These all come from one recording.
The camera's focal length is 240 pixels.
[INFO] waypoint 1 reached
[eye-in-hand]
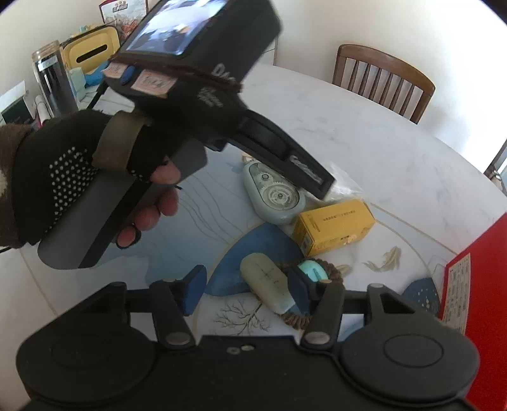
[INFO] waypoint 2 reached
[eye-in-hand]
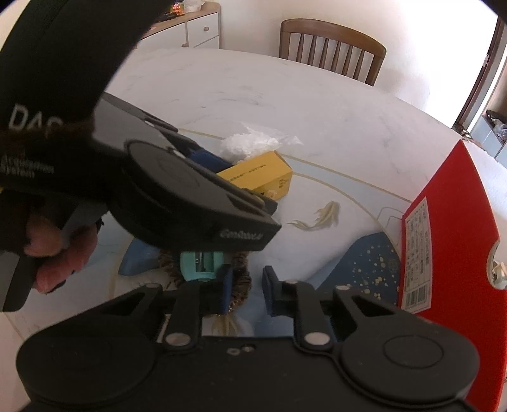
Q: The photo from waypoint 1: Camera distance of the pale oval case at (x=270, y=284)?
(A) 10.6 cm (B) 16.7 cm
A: B
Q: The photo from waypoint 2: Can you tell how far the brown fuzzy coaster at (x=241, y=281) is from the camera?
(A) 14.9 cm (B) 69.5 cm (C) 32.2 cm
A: A
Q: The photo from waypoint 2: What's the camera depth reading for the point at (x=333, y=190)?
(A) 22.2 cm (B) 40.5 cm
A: A
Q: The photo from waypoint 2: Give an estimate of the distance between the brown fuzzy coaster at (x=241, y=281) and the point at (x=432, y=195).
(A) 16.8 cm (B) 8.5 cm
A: A
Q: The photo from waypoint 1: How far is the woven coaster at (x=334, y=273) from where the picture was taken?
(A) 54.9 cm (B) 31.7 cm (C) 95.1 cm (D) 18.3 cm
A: D
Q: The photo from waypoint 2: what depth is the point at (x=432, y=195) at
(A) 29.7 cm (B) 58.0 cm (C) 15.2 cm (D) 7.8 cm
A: C
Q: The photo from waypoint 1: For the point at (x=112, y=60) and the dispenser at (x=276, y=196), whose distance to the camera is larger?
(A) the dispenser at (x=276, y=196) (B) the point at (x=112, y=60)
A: A
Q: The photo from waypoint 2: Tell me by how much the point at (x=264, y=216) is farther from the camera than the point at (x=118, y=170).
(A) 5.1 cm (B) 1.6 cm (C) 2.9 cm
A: A
